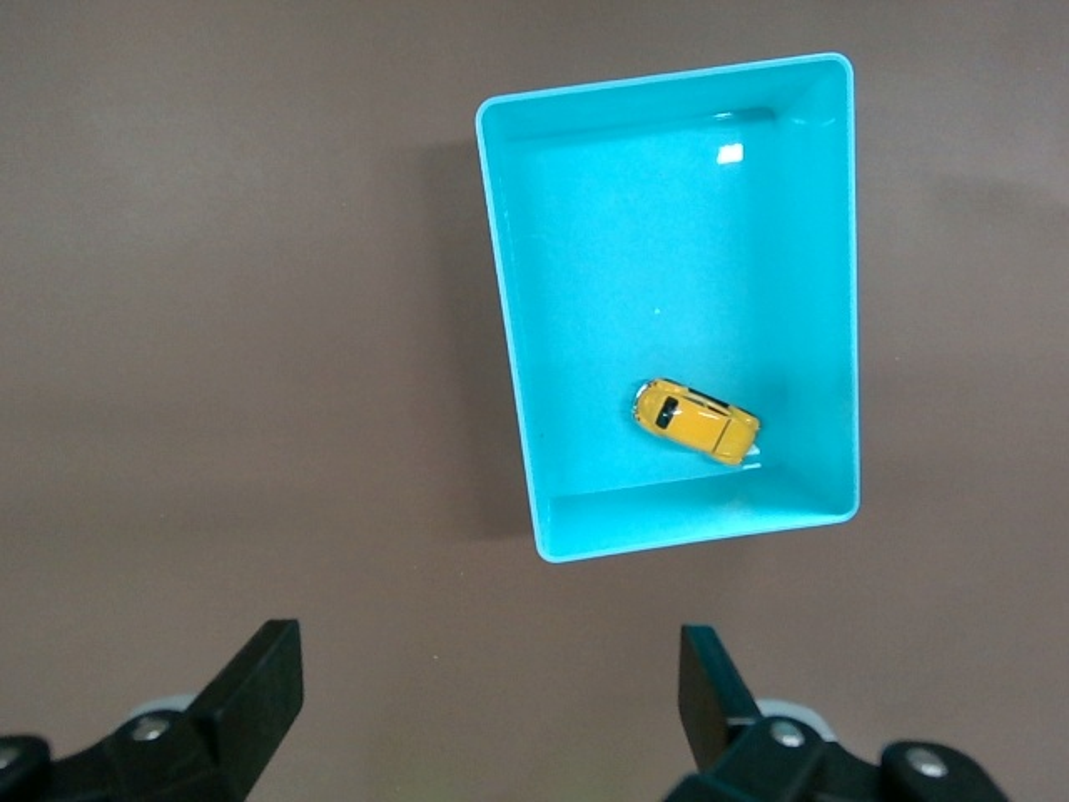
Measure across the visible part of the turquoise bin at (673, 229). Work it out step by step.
Physical span ≈ 31.8 cm
Opposite edges: (661, 76), (721, 537)
Span in pixels = √((721 − 661)² + (537 − 76)²) = 465 px
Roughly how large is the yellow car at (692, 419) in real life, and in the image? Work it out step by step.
Physical span ≈ 10.5 cm
Opposite edges: (636, 396), (752, 444)
Span in pixels = √((752 − 636)² + (444 − 396)²) = 126 px
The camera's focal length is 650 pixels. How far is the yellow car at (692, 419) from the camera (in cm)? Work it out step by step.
Depth = focal length × physical span ÷ span in pixels = 650 × 10.5 ÷ 126 = 54.2 cm
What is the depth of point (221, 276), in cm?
51.7
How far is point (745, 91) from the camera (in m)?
0.44
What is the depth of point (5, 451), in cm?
54.2
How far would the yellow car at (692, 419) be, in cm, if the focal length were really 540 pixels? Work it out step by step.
Depth = focal length × physical span ÷ span in pixels = 540 × 10.5 ÷ 126 = 45.0 cm
